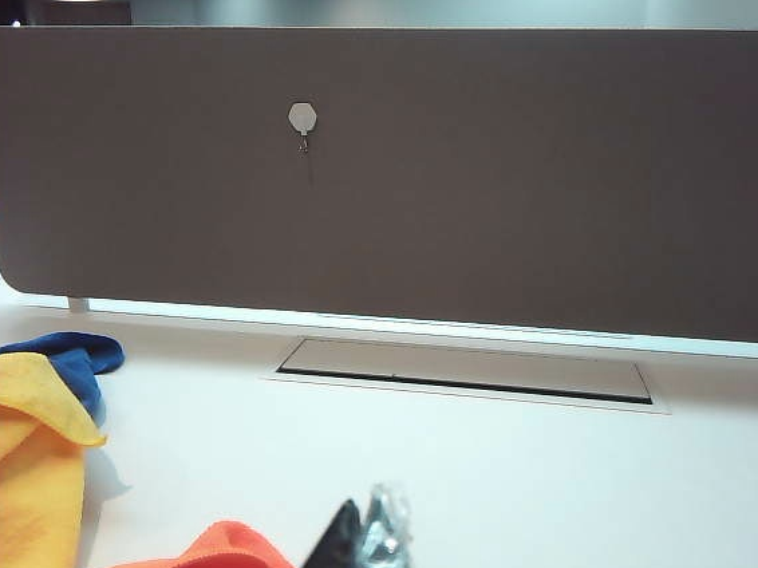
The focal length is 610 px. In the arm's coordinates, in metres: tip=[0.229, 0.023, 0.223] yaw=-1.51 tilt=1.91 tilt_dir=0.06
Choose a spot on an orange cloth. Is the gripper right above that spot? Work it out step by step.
Orange cloth: pixel (232, 563)
Where the gripper would land: below the picture
Offset right in the picture ≈ -0.079 m
Offset up in the picture ≈ 0.161 m
Picture right, in the arm's axes = (cos(yaw), sin(yaw)) = (cos(-1.51), sin(-1.51)) = (0.061, -0.998)
Picture up, in the arm's axes = (-sin(yaw), cos(yaw)) = (0.998, 0.061)
Move = offset right * picture right + offset up * picture up = -0.079 * (0.061, -0.998) + 0.161 * (0.998, 0.061) = (0.156, 0.089) m
Target = tip + move = (0.229, 0.023) + (0.156, 0.089) = (0.385, 0.112) m
Distance to move = sqrt(0.156^2 + 0.089^2) = 0.180 m
Lined up (within 0.02 m)? 0.180 >= 0.02, so no
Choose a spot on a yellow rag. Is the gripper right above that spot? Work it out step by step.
Yellow rag: pixel (42, 429)
Where the gripper would land: below the picture
Offset right in the picture ≈ -0.235 m
Offset up in the picture ≈ 0.269 m
Picture right, in the arm's axes = (cos(yaw), sin(yaw)) = (cos(-1.51), sin(-1.51)) = (0.061, -0.998)
Picture up, in the arm's axes = (-sin(yaw), cos(yaw)) = (0.998, 0.061)
Move = offset right * picture right + offset up * picture up = -0.235 * (0.061, -0.998) + 0.269 * (0.998, 0.061) = (0.254, 0.251) m
Target = tip + move = (0.229, 0.023) + (0.254, 0.251) = (0.483, 0.274) m
Distance to move = sqrt(0.254^2 + 0.251^2) = 0.357 m
Lined up (within 0.02 m)? 0.357 >= 0.02, so no
